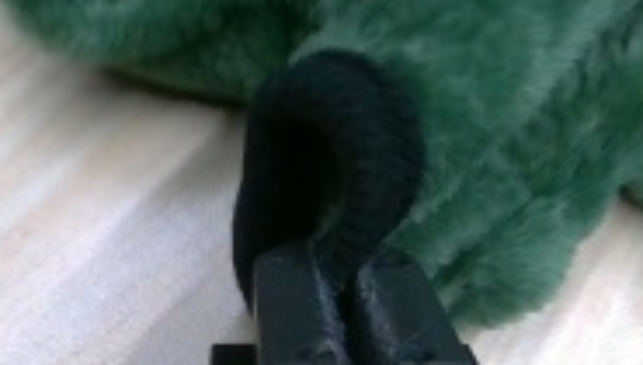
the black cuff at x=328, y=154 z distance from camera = 0.095 m
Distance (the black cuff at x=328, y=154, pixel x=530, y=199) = 0.039 m
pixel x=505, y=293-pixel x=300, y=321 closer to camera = pixel x=300, y=321
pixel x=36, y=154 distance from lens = 0.134 m
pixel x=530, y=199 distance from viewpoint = 0.118 m
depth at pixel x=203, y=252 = 0.129 m
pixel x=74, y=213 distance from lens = 0.129 m
